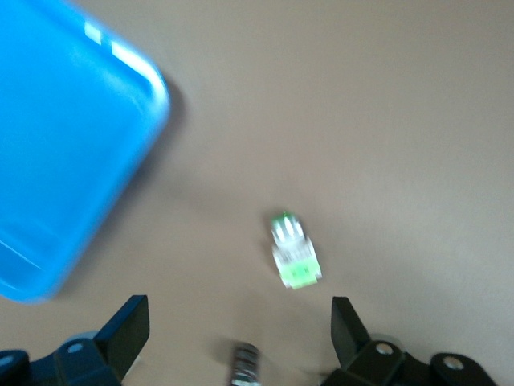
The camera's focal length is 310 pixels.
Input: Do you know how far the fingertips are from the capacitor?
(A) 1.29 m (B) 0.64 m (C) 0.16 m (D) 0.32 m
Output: C
